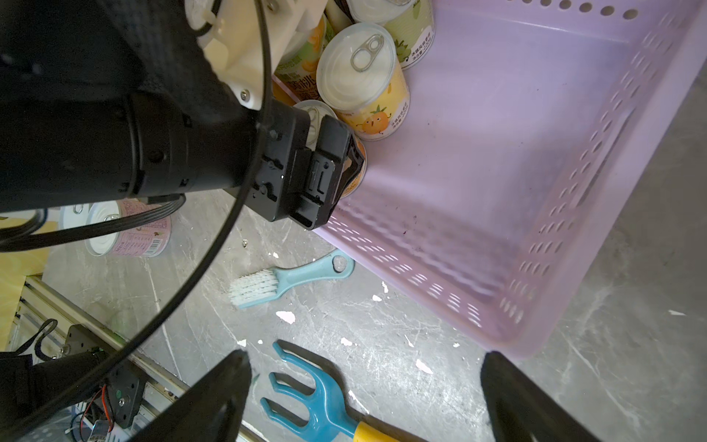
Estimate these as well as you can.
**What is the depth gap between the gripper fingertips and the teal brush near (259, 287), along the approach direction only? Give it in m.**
The approach-axis offset between the TCP and the teal brush near (259, 287) is 0.160 m.

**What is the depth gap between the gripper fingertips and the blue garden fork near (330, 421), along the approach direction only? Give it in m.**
The approach-axis offset between the TCP and the blue garden fork near (330, 421) is 0.072 m.

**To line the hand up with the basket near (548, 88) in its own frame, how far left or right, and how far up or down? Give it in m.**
To line the gripper up with the basket near (548, 88) in its own frame, it should move 0.164 m right and 0.089 m up.

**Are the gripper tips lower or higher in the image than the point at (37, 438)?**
In the image, the gripper tips appear higher than the point at (37, 438).

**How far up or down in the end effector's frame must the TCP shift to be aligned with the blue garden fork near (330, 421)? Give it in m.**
In the gripper's frame, the vertical correction needed to align with the blue garden fork near (330, 421) is 0.179 m down.

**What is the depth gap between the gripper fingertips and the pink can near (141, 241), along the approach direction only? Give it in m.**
The approach-axis offset between the TCP and the pink can near (141, 241) is 0.227 m.

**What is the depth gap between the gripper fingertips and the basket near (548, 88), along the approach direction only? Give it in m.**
The approach-axis offset between the TCP and the basket near (548, 88) is 0.183 m.

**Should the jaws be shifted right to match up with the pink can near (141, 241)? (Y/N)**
N.

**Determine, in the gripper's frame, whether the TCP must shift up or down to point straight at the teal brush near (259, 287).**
To aim directly at the teal brush near (259, 287), the end effector must shift, in its own frame, down.

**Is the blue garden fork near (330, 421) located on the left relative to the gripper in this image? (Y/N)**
Y.

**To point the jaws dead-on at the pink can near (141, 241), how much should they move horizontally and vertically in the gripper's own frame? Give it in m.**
In the gripper frame, pointing the fingers straight at the pink can near (141, 241) calls for a shift of 0.301 m left and 0.085 m down.

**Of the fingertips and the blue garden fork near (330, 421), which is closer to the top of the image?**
The fingertips are nearer the top of the image than the blue garden fork near (330, 421).

